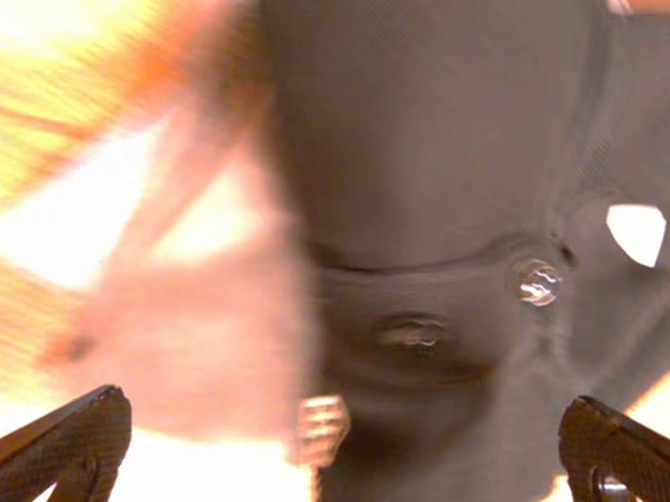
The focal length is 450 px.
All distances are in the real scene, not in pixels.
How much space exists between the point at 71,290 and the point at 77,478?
0.158 meters

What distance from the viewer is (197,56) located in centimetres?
22.7

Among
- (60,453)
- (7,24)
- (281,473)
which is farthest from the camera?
(281,473)

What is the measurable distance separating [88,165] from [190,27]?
8.5cm

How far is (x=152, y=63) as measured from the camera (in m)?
0.226

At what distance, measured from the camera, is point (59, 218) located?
0.699 ft

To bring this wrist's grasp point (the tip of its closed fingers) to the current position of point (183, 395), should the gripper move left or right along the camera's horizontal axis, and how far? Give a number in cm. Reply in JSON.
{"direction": "left", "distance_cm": 7.9}

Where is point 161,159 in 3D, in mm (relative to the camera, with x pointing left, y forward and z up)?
(83, 220, 44)

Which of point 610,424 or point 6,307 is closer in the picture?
point 610,424

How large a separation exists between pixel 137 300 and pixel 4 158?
0.087 m

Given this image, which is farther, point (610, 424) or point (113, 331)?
point (113, 331)

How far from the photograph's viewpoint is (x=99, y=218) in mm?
216

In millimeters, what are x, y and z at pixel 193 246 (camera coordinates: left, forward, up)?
(70, 226, 2)

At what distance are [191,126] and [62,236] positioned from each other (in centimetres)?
7.9

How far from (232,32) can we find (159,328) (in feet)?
0.500

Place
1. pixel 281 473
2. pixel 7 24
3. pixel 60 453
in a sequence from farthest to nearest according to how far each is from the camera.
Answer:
pixel 281 473, pixel 7 24, pixel 60 453

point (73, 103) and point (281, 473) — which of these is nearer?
point (73, 103)

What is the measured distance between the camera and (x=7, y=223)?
0.691ft

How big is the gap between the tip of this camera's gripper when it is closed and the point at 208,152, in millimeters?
165

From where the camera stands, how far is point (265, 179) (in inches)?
8.82

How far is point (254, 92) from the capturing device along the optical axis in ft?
0.733

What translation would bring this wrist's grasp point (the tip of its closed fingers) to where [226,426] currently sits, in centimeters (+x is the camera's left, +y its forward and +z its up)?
(5.9, 14.4, -5.8)

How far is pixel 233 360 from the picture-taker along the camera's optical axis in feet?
0.771

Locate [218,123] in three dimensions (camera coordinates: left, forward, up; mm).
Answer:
(57, 224, 62)

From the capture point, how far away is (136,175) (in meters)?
0.217

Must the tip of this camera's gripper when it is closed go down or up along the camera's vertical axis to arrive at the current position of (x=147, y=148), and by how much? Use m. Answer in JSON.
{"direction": "up", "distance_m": 0.083}

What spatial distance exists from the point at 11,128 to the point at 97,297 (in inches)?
3.39
